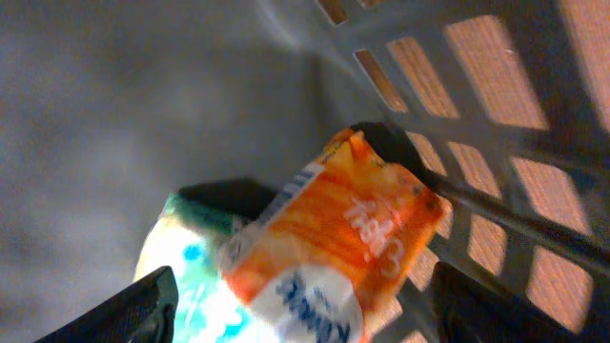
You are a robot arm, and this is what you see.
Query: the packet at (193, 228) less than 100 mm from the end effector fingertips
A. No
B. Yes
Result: B.
